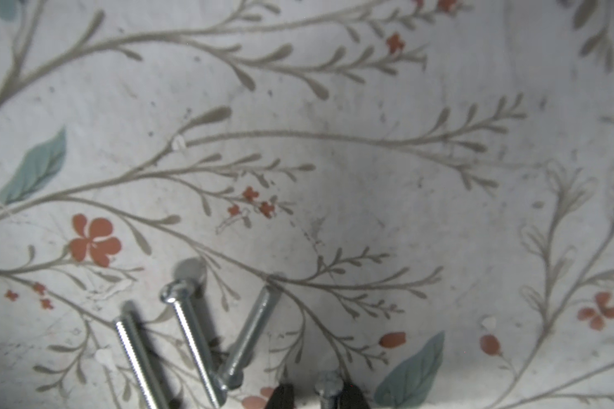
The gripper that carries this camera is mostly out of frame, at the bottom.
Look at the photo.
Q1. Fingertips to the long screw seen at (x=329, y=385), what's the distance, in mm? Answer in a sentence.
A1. The gap from the gripper tips to the long screw seen at (x=329, y=385) is around 6mm.

